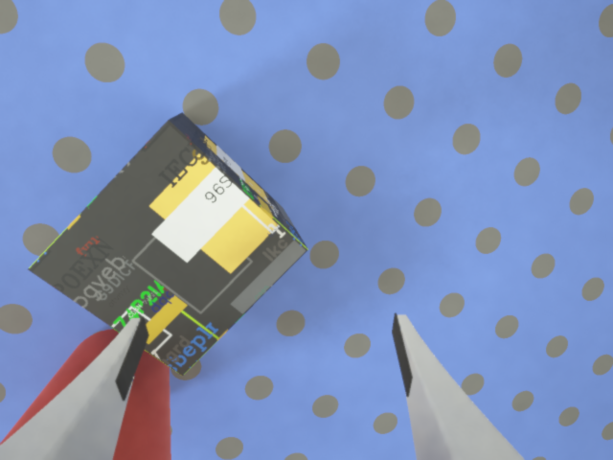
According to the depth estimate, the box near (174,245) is 146 mm from the camera.
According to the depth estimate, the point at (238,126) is 202 mm from the camera.
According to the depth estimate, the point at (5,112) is 182 mm from the camera.
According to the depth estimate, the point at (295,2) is 192 mm from the camera.
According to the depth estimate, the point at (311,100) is 205 mm from the camera.
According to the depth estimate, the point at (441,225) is 237 mm from the camera.
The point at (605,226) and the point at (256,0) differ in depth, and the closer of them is the point at (256,0).
